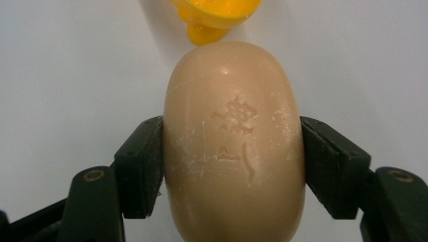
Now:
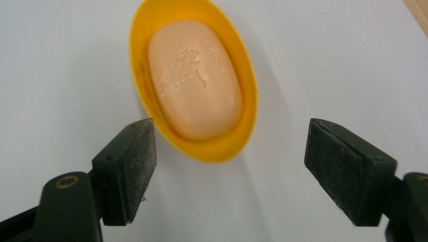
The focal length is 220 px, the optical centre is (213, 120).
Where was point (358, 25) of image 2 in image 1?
out of view
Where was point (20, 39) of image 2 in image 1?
out of view
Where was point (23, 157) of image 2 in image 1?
[32, 66]
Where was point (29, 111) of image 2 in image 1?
[33, 23]
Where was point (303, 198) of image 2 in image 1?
[313, 85]
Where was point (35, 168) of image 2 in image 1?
[45, 75]
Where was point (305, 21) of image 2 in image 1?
out of view
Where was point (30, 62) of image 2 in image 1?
out of view
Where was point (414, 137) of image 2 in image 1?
[412, 27]
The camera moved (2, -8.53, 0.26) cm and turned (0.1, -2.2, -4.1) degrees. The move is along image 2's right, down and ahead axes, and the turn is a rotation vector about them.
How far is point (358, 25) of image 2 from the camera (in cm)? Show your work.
Match in image 1: out of view, so can't triangulate
Depth by eye ≈ 21.4 cm
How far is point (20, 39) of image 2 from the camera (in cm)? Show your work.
Match in image 1: out of view, so can't triangulate
Depth by eye ≈ 20.7 cm
